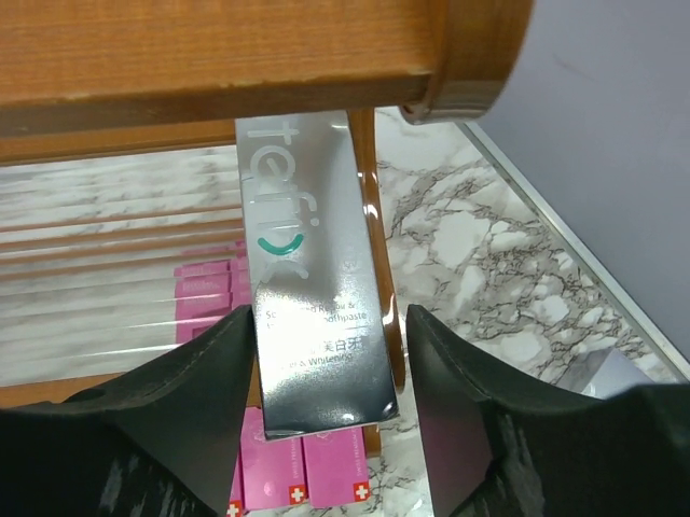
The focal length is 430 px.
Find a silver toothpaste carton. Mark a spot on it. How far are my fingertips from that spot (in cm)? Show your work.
Where the fingertips would meet: pixel (330, 316), depth ≈ 14.9 cm
Silver toothpaste carton: pixel (313, 269), depth ≈ 13.9 cm
Forward = object depth - fingertip depth = 13.9 - 14.9 = -1.0 cm
Right of the fingertips ≈ -0.5 cm
Down from the fingertips ≈ -1.7 cm
Total distance = √(forward² + right² + down²) = √((-1.0)² + (-0.5)² + (-1.7)²) = 2.0 cm
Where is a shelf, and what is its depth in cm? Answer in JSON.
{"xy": [216, 54], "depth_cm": 5.5}
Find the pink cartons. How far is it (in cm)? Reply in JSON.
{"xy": [313, 469], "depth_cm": 25.2}
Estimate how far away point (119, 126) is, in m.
0.061
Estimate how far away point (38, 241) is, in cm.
34.7
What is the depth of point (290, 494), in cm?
24.7
